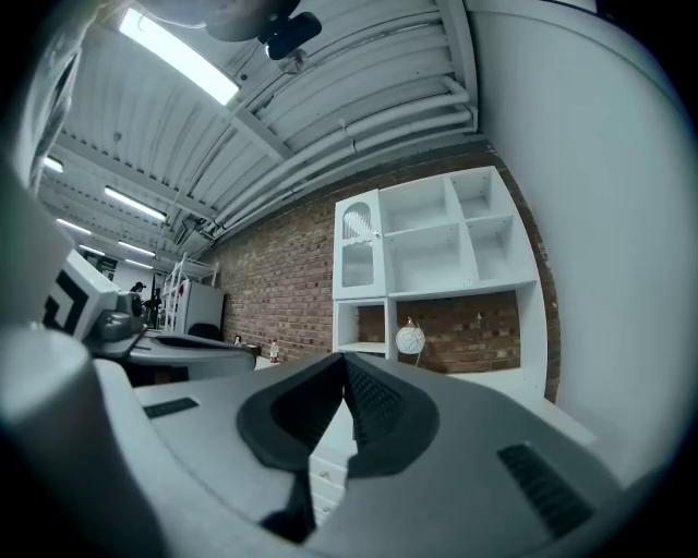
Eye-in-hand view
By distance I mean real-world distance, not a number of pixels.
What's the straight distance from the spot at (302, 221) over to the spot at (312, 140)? Best guess: 90.6 centimetres.
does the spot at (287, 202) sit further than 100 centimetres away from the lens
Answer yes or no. Yes.
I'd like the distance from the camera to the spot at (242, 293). Looks like 193.6 centimetres.
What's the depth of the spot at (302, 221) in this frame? 167.8 centimetres.
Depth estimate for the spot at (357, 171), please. The depth is 150.0 centimetres.
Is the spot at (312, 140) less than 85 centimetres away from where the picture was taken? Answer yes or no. No.
